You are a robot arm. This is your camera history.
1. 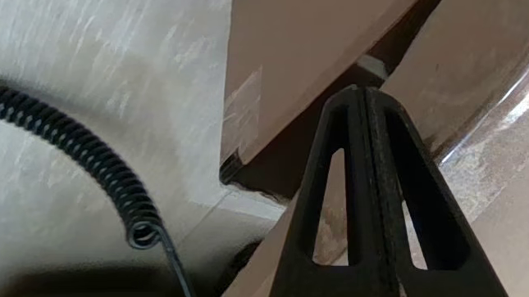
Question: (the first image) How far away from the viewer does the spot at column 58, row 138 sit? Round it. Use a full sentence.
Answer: The distance between the lens and the spot at column 58, row 138 is 35 centimetres.

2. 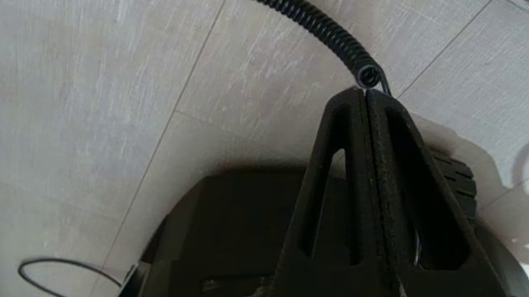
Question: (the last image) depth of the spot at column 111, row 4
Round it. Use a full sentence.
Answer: From the lens, the spot at column 111, row 4 is about 53 centimetres away.

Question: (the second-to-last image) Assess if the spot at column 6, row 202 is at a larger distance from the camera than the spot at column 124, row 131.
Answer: Yes.

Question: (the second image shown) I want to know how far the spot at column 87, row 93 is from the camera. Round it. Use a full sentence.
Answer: The distance between the lens and the spot at column 87, row 93 is 63 centimetres.

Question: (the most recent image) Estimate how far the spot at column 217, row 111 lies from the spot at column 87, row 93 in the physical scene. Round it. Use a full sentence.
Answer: The spot at column 87, row 93 and the spot at column 217, row 111 sit about 15 centimetres from each other.

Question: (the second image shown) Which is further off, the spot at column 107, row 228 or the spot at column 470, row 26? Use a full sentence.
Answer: Between the spot at column 107, row 228 and the spot at column 470, row 26, the one lying at greater depth is the spot at column 107, row 228.

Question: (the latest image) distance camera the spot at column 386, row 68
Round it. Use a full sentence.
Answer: The camera is separated from the spot at column 386, row 68 by 52 centimetres.

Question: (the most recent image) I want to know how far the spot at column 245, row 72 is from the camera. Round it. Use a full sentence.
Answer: The spot at column 245, row 72 has a depth from the camera of 56 centimetres.

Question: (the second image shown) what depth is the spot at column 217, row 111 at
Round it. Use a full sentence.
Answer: Judging by eye, the spot at column 217, row 111 is 61 centimetres from the camera.

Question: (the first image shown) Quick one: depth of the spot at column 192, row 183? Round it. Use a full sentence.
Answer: Measured from the camera, the spot at column 192, row 183 is 45 centimetres away.

